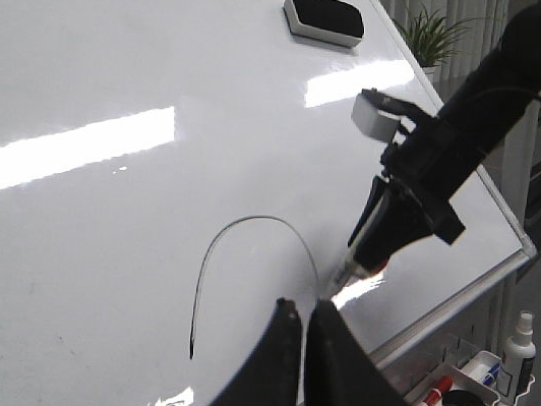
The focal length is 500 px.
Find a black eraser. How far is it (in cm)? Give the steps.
Pixel: (324, 15)
Edges: (283, 8), (363, 28)
Apparent span = √((363 - 283)² + (28 - 8)²) = 82 px
Actual span ≈ 11.5 cm
Distance = focal length · actual span / apparent span = 500 · 11.5 / 82 = 70.1 cm
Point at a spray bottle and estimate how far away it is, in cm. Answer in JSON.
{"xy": [518, 351], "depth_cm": 68.1}
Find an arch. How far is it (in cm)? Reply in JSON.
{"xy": [256, 217], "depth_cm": 48.6}
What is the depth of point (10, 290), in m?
0.349
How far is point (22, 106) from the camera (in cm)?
41.2
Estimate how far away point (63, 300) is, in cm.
36.3
